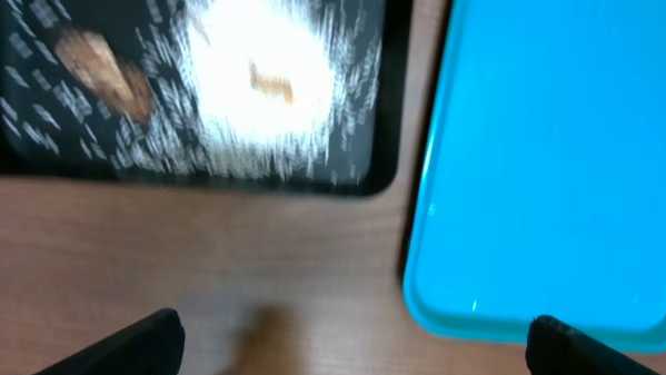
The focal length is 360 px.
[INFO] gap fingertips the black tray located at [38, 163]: 26.4 centimeters
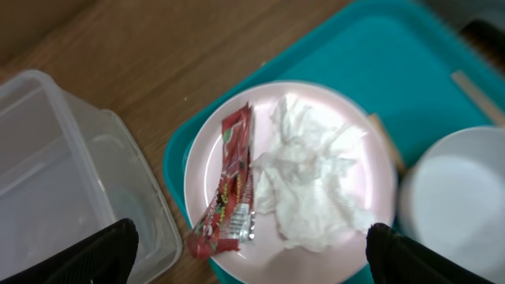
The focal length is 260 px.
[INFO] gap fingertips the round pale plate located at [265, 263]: 15.7 centimeters
